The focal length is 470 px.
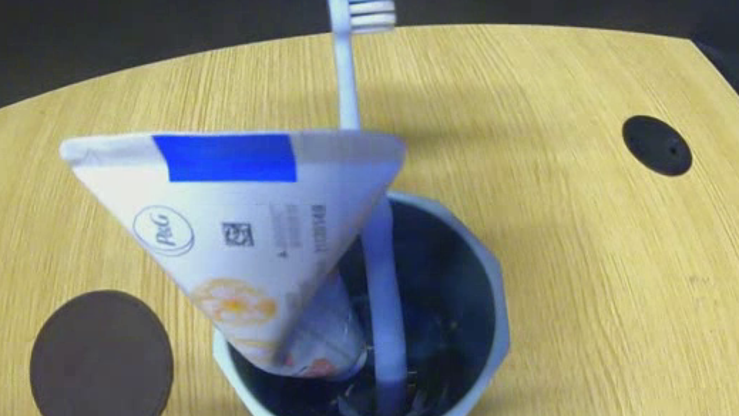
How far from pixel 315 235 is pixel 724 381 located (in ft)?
0.808

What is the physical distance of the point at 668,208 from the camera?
0.231 m

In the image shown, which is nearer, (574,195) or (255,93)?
(574,195)

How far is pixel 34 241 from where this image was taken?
0.753 feet

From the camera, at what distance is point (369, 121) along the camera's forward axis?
0.268 m

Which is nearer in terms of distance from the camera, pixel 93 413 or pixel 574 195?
pixel 93 413

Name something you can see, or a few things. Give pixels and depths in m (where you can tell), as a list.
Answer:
- white toothpaste tube [235,227]: 0.060 m
- pale blue cup [484,332]
- light blue toothbrush [348,89]
- dark round coaster [101,368]: 0.186 m

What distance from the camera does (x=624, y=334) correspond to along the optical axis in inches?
7.55

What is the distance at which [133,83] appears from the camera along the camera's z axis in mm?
300

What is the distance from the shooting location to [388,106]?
0.899 ft

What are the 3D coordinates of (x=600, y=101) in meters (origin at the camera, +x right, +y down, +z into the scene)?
(0.158, -0.086, 0.278)

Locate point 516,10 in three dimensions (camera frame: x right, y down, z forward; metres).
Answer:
(0.111, -0.171, 0.304)

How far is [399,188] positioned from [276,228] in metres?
0.185

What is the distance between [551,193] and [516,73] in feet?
0.360

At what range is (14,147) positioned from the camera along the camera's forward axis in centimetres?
27.5

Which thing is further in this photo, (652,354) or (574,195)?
(574,195)

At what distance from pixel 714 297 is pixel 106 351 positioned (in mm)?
330

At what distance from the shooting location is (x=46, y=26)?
9.33 inches
